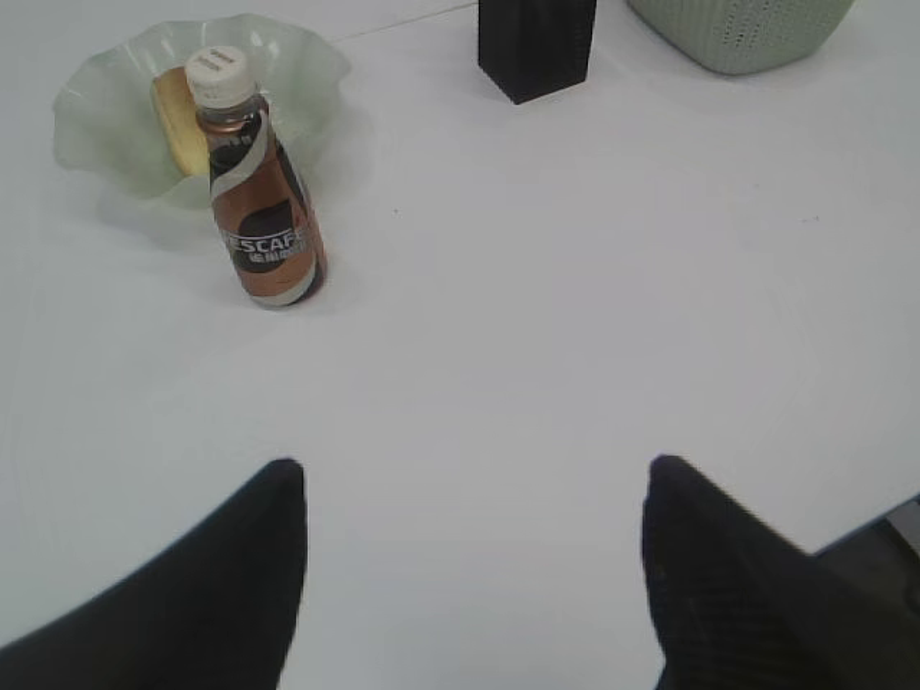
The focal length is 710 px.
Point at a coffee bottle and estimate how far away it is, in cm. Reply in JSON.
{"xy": [260, 200], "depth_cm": 39.3}
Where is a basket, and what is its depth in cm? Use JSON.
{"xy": [736, 36], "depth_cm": 57.1}
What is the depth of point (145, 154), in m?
0.54
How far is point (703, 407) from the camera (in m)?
0.41
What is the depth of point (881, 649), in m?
0.07
